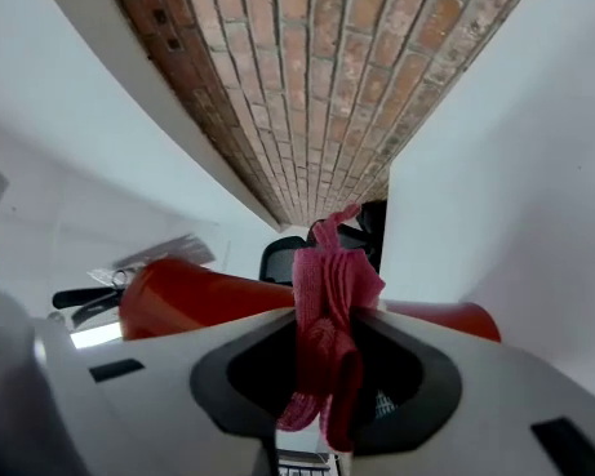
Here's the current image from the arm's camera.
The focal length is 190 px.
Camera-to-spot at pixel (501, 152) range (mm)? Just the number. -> 155
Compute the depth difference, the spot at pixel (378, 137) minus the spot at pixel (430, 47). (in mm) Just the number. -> 301
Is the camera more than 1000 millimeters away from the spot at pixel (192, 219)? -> Yes
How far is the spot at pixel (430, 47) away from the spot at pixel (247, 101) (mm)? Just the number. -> 470
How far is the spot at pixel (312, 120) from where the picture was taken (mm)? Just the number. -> 497
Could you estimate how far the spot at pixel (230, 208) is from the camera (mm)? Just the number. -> 1417
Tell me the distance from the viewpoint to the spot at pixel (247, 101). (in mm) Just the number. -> 472
